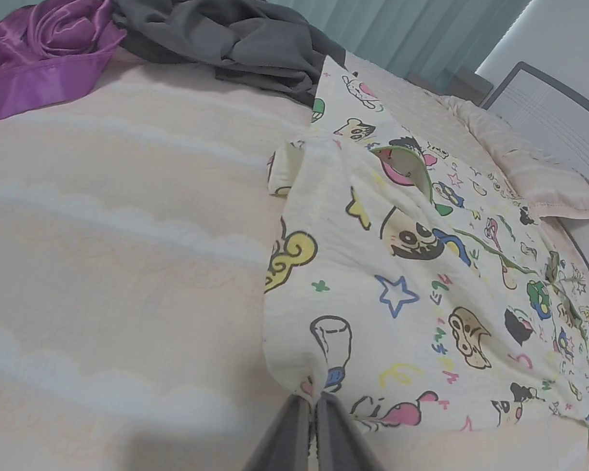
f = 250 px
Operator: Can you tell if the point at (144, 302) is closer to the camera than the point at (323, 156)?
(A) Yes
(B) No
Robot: A
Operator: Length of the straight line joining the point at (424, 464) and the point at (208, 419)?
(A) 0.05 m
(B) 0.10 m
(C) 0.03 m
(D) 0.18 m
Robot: B
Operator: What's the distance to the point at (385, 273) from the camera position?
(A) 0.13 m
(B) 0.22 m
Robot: A
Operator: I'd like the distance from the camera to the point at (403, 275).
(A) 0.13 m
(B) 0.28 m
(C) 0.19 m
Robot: A
